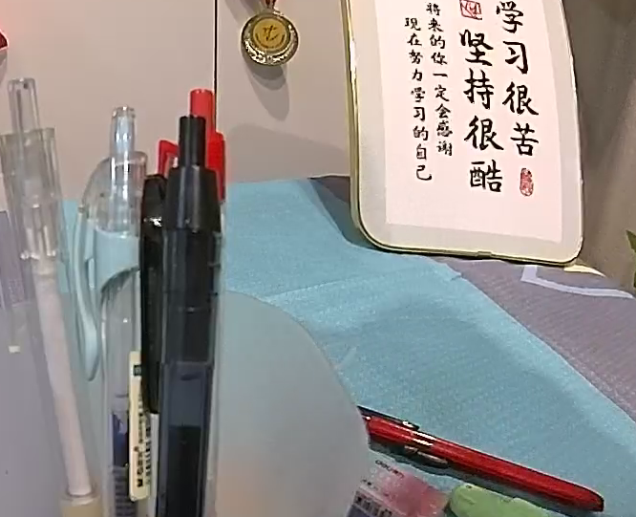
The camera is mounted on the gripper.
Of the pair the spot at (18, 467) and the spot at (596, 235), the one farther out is the spot at (596, 235).
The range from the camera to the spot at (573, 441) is 9.8 inches.
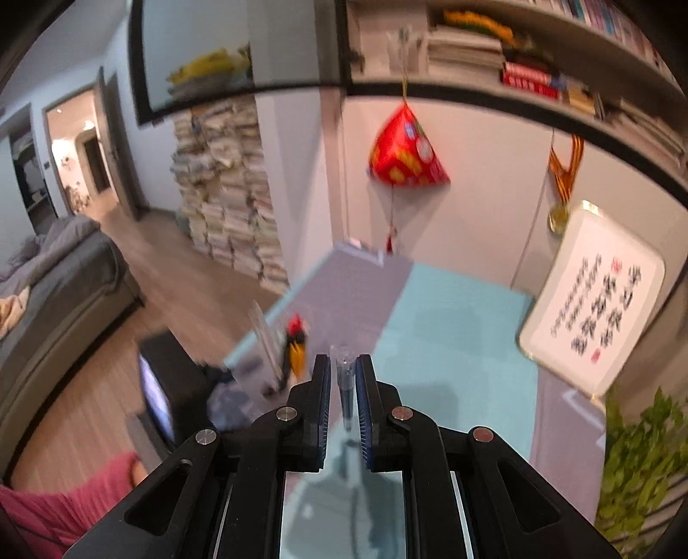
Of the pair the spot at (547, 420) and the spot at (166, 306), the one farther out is the spot at (166, 306).
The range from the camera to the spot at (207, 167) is 39.8 inches.
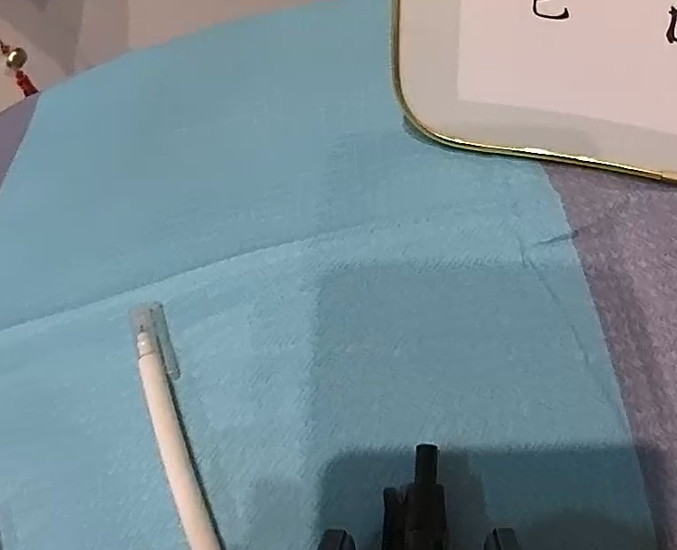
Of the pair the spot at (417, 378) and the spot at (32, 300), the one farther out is the spot at (32, 300).
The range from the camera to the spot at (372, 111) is 8.2 inches.
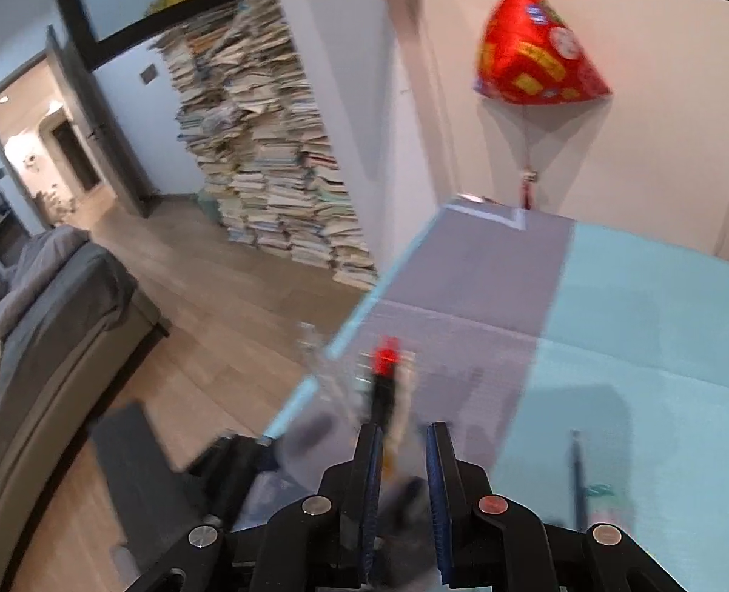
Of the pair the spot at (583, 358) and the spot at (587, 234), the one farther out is the spot at (587, 234).
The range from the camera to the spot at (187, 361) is 48.0 inches.
